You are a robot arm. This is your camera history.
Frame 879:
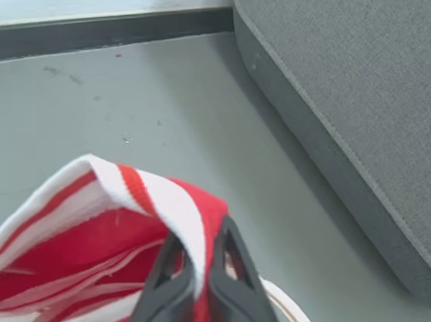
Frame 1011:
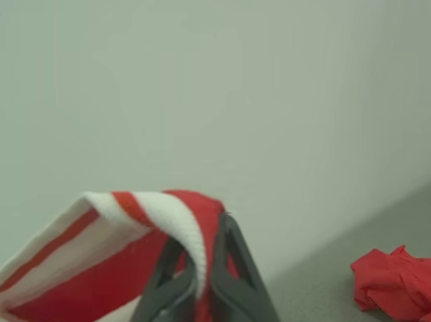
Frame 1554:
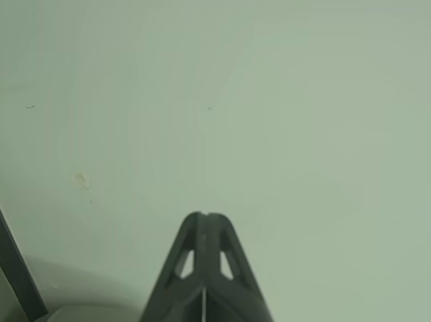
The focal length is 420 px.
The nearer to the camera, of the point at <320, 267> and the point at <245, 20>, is the point at <245, 20>.
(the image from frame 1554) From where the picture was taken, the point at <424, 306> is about 710 millimeters away.
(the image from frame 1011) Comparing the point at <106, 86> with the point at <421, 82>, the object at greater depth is the point at <421, 82>.
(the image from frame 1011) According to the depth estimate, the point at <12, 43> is 452 millimeters from the camera.
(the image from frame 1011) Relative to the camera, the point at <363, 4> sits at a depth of 900 millimeters.
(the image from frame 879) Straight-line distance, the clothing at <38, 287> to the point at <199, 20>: 639 millimeters.
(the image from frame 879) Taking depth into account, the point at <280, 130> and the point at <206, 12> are 230 millimeters apart.
